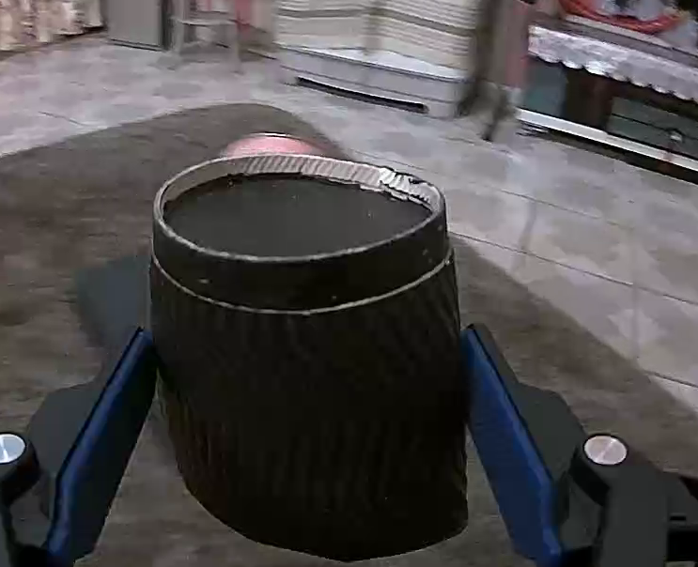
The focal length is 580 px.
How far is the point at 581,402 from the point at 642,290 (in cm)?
114.5

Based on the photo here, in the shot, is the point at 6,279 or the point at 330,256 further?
the point at 6,279

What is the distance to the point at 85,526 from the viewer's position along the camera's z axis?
0.07m

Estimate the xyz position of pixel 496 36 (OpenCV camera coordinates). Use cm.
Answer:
(57.4, -91.4, 200.5)

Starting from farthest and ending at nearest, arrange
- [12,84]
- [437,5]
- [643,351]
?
[12,84] → [437,5] → [643,351]

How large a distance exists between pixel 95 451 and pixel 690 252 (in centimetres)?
167.8

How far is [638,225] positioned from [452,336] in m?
1.65

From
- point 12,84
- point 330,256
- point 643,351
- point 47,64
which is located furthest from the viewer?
point 47,64

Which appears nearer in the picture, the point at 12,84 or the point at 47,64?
the point at 12,84

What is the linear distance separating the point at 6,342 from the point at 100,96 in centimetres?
195.2

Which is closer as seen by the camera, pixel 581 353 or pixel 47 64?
pixel 581 353

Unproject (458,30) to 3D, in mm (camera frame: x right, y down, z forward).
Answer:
(391, -854, 1835)

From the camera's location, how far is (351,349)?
0.309 ft

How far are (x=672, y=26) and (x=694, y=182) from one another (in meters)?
0.61

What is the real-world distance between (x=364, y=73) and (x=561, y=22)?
76.6cm

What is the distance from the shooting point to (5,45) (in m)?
2.19

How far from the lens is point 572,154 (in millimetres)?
1898

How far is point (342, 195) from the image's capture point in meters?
0.11

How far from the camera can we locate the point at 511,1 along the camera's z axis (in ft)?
6.28

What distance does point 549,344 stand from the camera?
0.32 meters

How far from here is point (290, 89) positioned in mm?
2129

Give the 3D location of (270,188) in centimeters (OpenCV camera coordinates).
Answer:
(-1.6, -1.9, 11.3)

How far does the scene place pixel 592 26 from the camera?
1.86 meters
